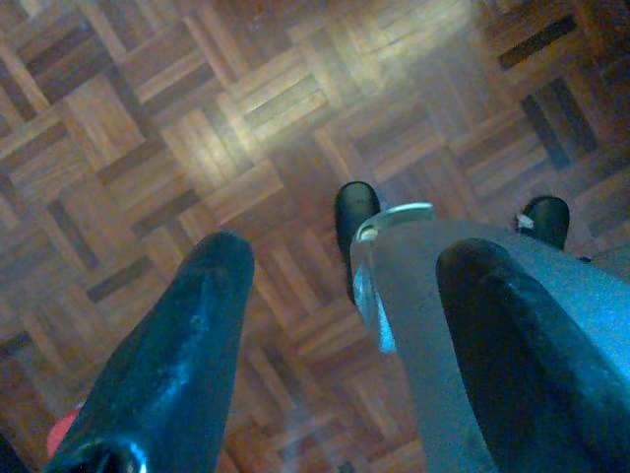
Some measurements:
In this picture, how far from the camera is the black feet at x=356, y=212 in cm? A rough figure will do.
59
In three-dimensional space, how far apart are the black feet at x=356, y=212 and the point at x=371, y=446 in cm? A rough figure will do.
41
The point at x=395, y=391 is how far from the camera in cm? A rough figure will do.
67
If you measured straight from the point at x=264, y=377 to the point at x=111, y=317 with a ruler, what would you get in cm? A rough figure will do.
28
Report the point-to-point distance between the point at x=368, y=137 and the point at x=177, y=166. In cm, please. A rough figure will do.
30
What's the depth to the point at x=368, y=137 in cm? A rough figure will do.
62
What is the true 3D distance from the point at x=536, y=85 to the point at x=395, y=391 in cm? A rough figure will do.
54
